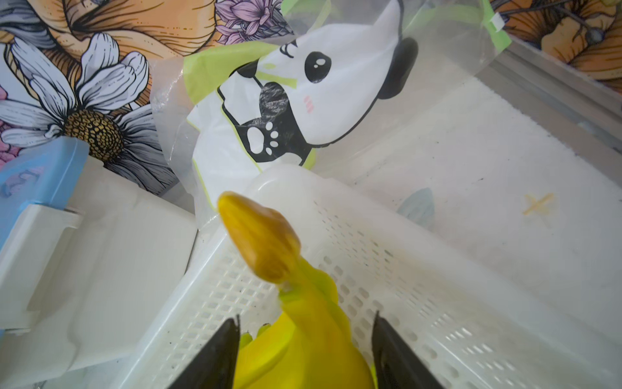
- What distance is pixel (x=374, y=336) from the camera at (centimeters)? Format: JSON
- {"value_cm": 9.1}
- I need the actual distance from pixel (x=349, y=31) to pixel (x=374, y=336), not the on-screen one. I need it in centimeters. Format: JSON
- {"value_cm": 20.4}
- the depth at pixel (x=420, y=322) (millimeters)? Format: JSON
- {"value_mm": 174}
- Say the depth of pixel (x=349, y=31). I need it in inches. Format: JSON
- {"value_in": 7.1}
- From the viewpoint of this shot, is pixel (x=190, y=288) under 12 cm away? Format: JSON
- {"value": false}
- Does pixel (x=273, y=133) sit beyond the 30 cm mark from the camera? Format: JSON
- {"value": false}
